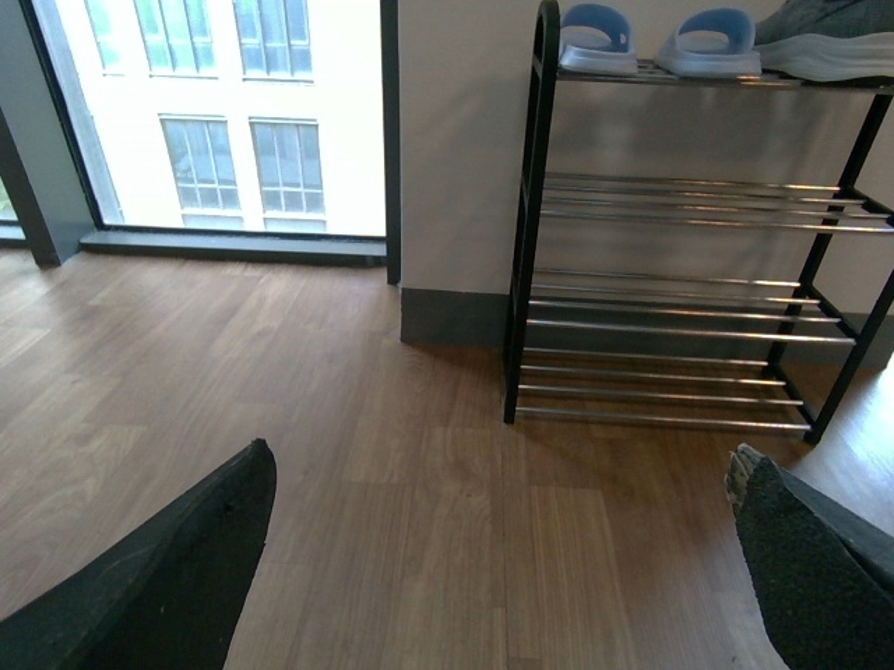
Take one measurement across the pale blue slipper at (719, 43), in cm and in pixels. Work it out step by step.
Actual span ≈ 9.8 cm
Edges: (665, 43), (753, 43)
Span in pixels = 753 - 665 = 88 px
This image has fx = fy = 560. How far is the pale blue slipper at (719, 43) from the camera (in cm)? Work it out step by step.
Distance = focal length × actual span / span in pixels = 560 × 9.8 / 88 = 62.4 cm
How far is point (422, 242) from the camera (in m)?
1.014
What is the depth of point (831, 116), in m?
0.847
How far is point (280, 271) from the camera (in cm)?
135.5
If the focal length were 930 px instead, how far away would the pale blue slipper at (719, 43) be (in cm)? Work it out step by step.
Distance = focal length × actual span / span in pixels = 930 × 9.8 / 88 = 103.6 cm
